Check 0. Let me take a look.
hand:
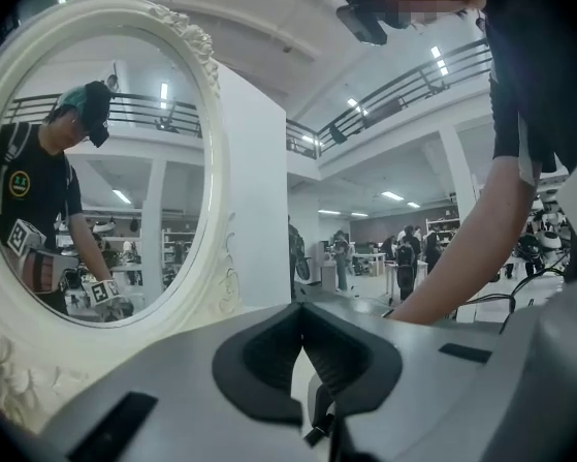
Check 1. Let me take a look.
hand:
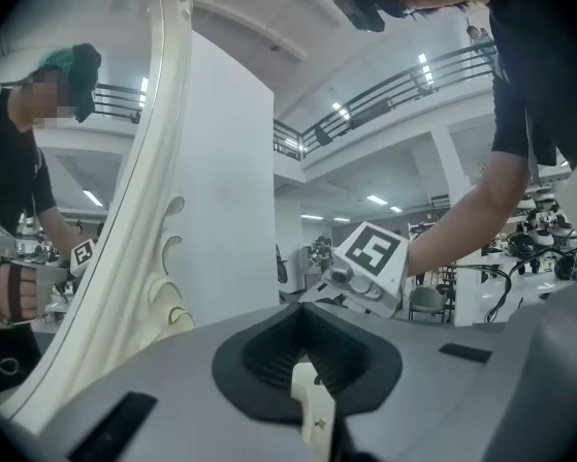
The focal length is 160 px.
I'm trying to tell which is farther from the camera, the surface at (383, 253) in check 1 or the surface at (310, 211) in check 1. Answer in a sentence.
Of the surface at (383, 253) in check 1 and the surface at (310, 211) in check 1, the more remote from the camera is the surface at (310, 211) in check 1.
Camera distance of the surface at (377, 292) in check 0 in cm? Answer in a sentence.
The surface at (377, 292) in check 0 is at a depth of 343.0 centimeters.
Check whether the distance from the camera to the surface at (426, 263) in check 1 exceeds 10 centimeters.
yep
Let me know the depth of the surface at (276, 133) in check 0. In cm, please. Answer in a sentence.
The estimated depth of the surface at (276, 133) in check 0 from the camera is 93.7 centimeters.
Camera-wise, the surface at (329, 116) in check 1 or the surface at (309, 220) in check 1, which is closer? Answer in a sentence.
Between the surface at (309, 220) in check 1 and the surface at (329, 116) in check 1, the nearer to the camera turns out to be the surface at (329, 116) in check 1.
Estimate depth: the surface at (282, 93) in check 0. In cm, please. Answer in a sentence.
The camera sees the surface at (282, 93) in check 0 at a depth of 392.4 centimeters.
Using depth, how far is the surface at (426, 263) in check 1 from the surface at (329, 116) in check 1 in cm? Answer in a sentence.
The surface at (329, 116) in check 1 lies at a distance from the surface at (426, 263) in check 1 of about 355.4 centimeters.
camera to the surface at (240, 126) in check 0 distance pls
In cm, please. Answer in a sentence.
In camera coordinates, the surface at (240, 126) in check 0 has a depth of 77.2 centimeters.
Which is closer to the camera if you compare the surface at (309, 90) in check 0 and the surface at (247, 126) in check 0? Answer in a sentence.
Of the two, the surface at (309, 90) in check 0 and the surface at (247, 126) in check 0, the one nearest the camera is the surface at (247, 126) in check 0.
